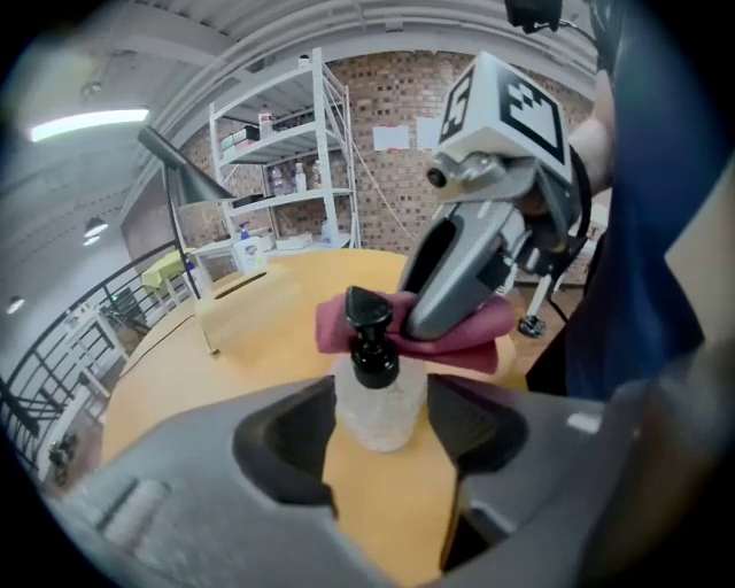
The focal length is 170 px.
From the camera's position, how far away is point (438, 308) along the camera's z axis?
11.3 cm

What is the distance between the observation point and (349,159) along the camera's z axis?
1236mm

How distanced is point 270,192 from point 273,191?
0.125ft

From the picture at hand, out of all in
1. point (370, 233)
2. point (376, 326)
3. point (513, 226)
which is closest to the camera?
point (376, 326)

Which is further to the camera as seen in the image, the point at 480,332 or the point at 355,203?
the point at 355,203

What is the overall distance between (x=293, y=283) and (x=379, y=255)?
0.346 meters

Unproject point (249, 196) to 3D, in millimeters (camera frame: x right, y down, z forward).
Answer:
(-945, -704, 1038)

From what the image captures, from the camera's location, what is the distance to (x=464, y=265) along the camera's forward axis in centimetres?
10.4

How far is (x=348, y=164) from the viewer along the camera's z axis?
49.70 inches

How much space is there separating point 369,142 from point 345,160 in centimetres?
25.5

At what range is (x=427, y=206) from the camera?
1402mm

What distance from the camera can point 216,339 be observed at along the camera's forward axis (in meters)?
0.253

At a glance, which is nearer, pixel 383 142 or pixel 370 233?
pixel 383 142

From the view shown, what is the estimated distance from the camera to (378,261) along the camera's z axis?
23.21 inches

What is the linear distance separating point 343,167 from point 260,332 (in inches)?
61.15

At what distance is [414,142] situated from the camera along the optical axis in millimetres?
1141

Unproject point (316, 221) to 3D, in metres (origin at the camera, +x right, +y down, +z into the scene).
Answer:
(-0.600, -0.705, 1.635)

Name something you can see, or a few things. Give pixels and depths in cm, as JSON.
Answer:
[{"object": "black pump", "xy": [374, 361], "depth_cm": 7.6}]
